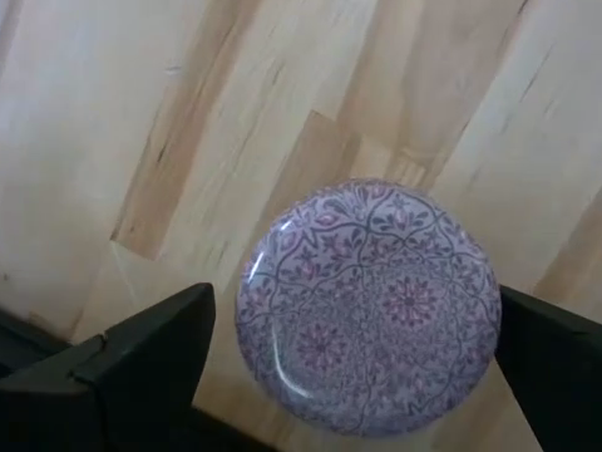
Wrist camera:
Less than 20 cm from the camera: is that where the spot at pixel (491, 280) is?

Yes

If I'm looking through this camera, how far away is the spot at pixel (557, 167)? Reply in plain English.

Roughly 12.0 cm.

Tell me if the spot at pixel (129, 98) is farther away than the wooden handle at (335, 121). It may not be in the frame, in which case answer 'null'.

null

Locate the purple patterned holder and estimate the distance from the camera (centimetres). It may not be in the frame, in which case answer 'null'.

(369, 305), 9.0 cm

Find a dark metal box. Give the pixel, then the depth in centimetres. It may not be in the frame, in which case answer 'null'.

null

